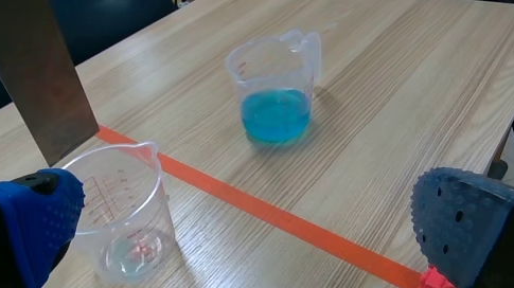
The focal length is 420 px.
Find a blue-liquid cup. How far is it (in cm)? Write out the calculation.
Position in the image: (267, 66)
Opposite edges: (269, 38), (296, 135)
Size in pixels = √((296 - 269)² + (135 - 38)²) = 101 px
Real size ≈ 11.1 cm
Depth = focal length × real size / size in pixels = 420 × 11.1 / 101 = 46.2 cm
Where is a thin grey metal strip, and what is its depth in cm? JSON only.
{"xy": [34, 55], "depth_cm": 23.3}
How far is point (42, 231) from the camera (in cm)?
9.2
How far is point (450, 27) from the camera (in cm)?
58.8
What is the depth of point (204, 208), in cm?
39.8
